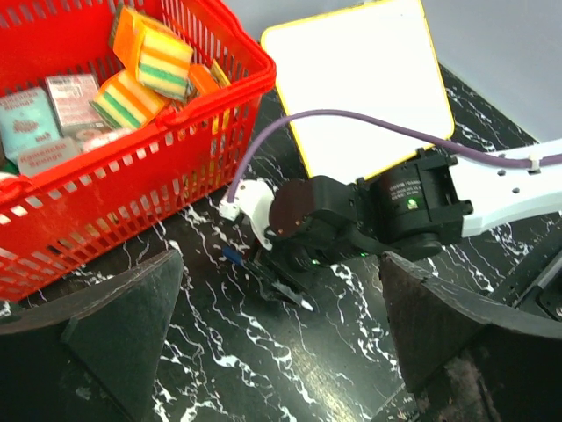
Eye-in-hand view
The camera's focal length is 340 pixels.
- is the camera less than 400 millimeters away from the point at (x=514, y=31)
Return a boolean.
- false
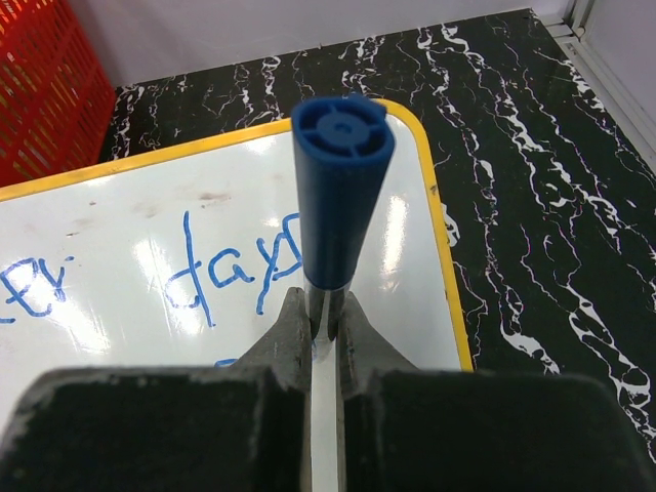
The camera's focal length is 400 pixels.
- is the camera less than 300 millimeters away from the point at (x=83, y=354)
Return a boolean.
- true
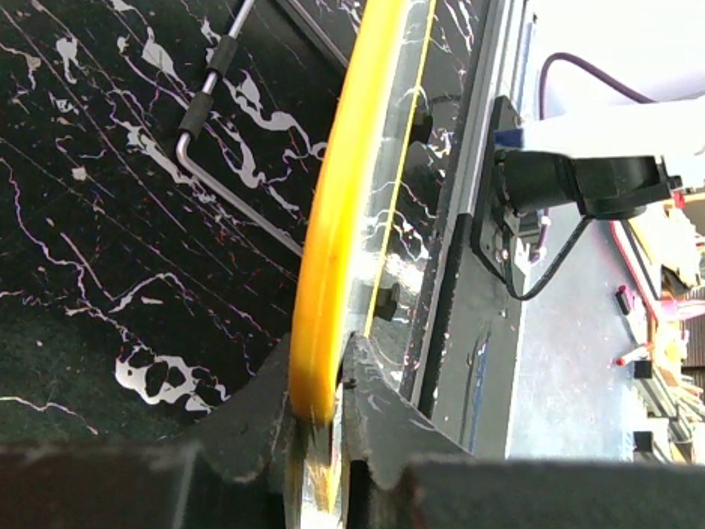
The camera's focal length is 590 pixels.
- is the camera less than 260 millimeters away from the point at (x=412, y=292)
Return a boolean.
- false
